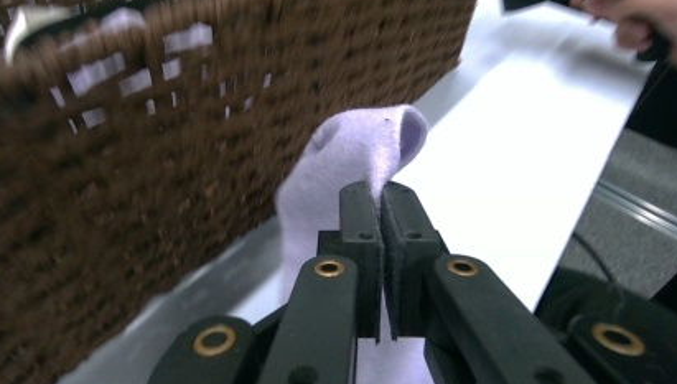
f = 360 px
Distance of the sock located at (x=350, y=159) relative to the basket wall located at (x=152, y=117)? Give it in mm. 64 millimeters
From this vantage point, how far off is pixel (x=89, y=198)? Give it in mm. 110 millimeters
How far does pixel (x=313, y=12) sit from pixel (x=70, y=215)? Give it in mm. 112 millimeters
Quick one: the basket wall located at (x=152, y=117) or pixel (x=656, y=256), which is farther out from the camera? pixel (x=656, y=256)
